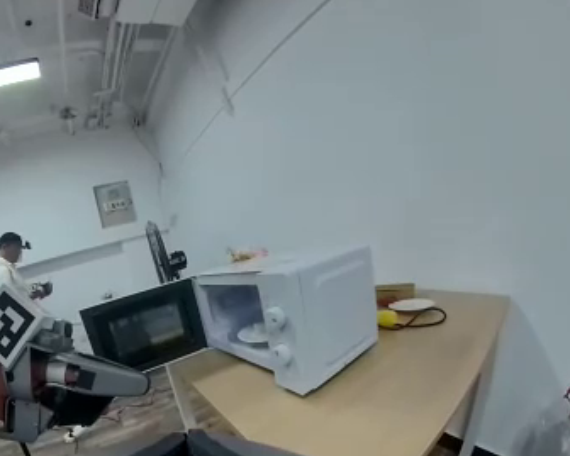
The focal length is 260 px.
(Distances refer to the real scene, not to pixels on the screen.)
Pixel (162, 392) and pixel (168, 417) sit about 0.37 m from each other.
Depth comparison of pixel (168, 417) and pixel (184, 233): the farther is pixel (184, 233).
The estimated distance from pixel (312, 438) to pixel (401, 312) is 0.57 m.
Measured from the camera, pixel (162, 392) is 1.57 m away.
